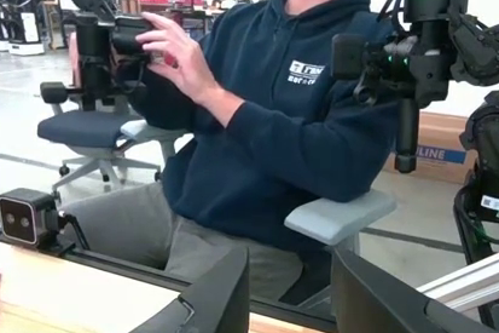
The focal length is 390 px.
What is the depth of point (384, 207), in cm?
53.9
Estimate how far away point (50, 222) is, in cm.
39.0
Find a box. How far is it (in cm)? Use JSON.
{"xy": [444, 161], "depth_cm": 214.9}
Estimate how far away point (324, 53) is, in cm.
53.5
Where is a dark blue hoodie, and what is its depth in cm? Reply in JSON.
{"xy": [299, 150], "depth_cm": 51.7}
